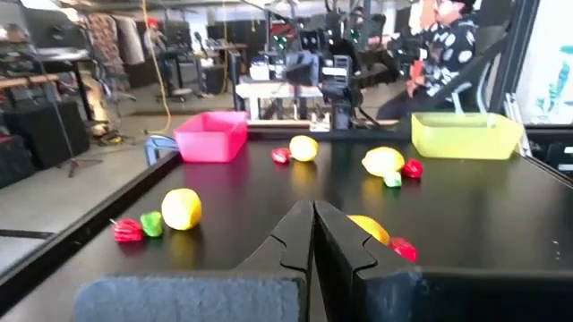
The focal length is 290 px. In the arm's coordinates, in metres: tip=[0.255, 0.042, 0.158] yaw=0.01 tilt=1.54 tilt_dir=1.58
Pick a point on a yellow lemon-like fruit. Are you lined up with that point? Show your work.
Yellow lemon-like fruit: pixel (182, 201)
Where the gripper would land if lowered straight down: below the image
Offset right in the image ≈ -0.160 m
Offset up in the image ≈ 0.245 m
Image right, in the arm's axes = (cos(yaw), sin(yaw)) = (cos(0.01), sin(0.01)) = (1.000, 0.010)
Image up, in the arm's axes = (-sin(yaw), cos(yaw)) = (-0.010, 1.000)
Move = offset right × image right + offset up × image up = -0.160 × (1.000, 0.010) + 0.245 × (-0.010, 1.000) = (-0.162, 0.243) m
Target = tip + move = (0.255, 0.042) + (-0.162, 0.243) = (0.093, 0.285) m
Length of the move = √((-0.162)² + 0.243²) = 0.292 m
Lined up (within 0.02 m)? 0.292 ≥ 0.02, so no
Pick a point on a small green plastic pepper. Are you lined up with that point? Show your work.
Small green plastic pepper: pixel (152, 224)
Where the gripper would land if lowered straight down: below the image
Offset right in the image ≈ -0.200 m
Offset up in the image ≈ 0.231 m
Image right, in the arm's axes = (cos(yaw), sin(yaw)) = (cos(0.01), sin(0.01)) = (1.000, 0.010)
Image up, in the arm's axes = (-sin(yaw), cos(yaw)) = (-0.010, 1.000)
Move = offset right × image right + offset up × image up = -0.200 × (1.000, 0.010) + 0.231 × (-0.010, 1.000) = (-0.202, 0.229) m
Target = tip + move = (0.255, 0.042) + (-0.202, 0.229) = (0.053, 0.271) m
Length of the move = √((-0.202)² + 0.229²) = 0.305 m
Lined up (within 0.02 m)? 0.305 ≥ 0.02, so no
